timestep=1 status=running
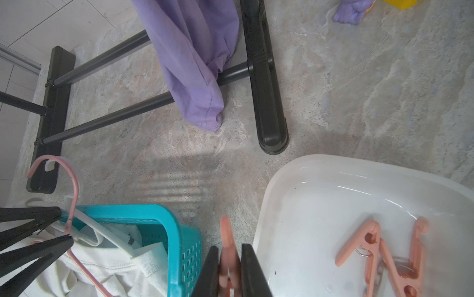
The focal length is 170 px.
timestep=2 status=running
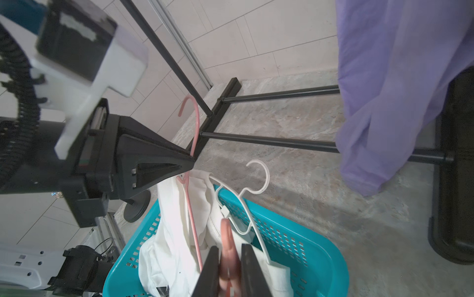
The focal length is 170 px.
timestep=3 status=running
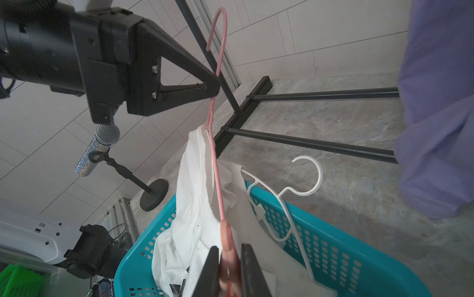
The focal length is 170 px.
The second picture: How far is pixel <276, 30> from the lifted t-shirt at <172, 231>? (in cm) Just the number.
56.5

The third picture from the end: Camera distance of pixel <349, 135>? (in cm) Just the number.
20.6

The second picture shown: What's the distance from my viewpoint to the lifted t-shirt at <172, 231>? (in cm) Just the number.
27.9

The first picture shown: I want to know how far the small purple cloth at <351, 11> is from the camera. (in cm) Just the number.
21.3

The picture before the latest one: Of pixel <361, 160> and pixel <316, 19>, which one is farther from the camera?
pixel <316, 19>

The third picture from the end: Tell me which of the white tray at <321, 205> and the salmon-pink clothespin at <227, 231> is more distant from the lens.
white tray

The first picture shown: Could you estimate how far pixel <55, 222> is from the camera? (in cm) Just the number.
20.8

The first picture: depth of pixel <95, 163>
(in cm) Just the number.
37.9

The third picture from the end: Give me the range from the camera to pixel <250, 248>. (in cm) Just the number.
8.9

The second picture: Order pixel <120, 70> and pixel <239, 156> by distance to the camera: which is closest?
pixel <120, 70>

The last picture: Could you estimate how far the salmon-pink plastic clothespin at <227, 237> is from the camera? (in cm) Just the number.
8.9

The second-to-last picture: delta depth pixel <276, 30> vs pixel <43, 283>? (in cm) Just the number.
15.9

